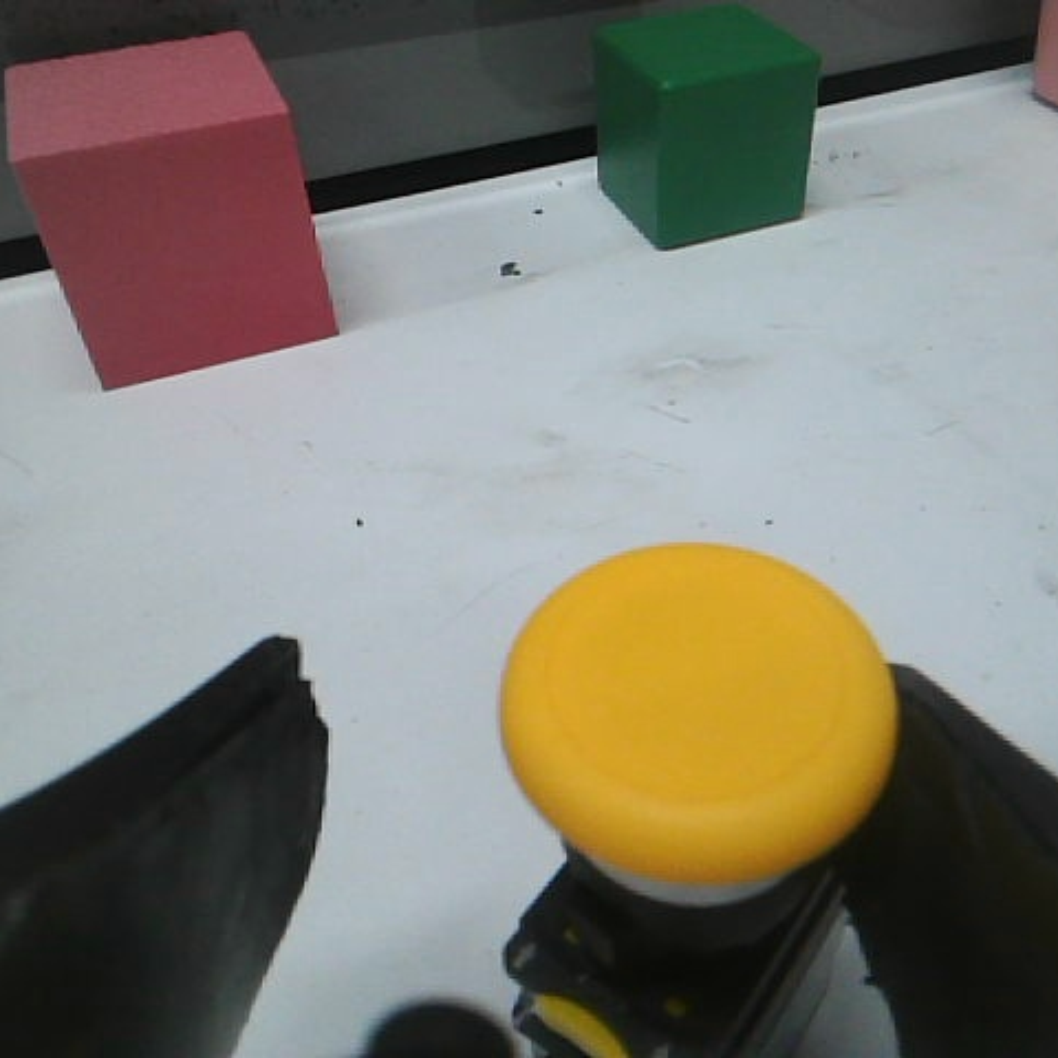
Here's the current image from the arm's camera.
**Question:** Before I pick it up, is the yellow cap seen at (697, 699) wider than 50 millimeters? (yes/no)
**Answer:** No.

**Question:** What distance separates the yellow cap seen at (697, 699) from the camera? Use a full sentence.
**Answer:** The range from the camera to the yellow cap seen at (697, 699) is 99 millimeters.

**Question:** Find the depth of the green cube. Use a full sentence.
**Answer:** The green cube lies at roughly 291 millimeters from the camera.

